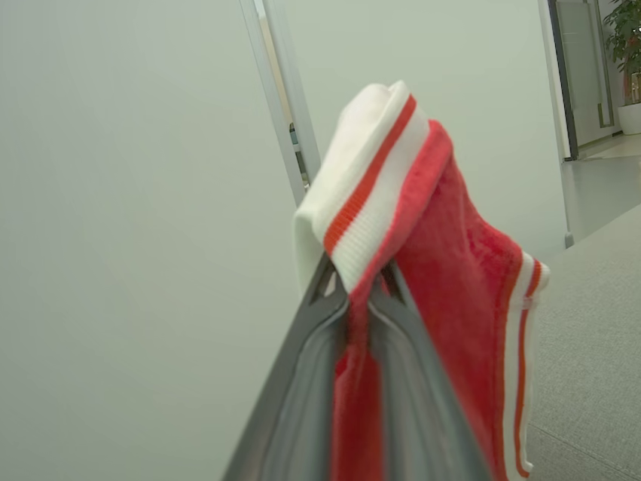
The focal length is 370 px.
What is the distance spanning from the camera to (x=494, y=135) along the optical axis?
108.1 cm

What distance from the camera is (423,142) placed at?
0.328 feet

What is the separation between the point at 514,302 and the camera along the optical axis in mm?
123

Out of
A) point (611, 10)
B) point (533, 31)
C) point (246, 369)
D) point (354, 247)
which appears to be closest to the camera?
point (354, 247)

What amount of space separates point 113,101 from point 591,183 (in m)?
3.573

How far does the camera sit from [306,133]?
31.70 inches

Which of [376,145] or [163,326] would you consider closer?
[376,145]

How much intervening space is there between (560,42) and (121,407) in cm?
491.2

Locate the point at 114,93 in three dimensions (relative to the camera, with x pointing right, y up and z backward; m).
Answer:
(-0.349, 0.250, -0.634)

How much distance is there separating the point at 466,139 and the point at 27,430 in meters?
1.151

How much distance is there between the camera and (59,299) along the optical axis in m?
0.623

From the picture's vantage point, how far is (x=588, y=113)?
407.0 cm

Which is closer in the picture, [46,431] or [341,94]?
[46,431]

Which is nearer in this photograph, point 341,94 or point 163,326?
point 163,326

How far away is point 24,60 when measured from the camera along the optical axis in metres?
0.573

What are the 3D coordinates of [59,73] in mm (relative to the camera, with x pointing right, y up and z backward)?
(-416, 267, -595)

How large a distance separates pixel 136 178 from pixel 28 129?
16.7 centimetres

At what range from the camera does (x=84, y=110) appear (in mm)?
617

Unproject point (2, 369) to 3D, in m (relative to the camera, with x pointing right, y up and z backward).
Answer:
(-0.495, -0.202, -0.592)

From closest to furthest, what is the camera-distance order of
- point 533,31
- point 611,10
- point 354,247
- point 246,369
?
point 354,247
point 246,369
point 533,31
point 611,10

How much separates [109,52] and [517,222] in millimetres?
1160

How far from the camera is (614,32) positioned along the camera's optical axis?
4.041m

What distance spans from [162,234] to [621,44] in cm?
563.4
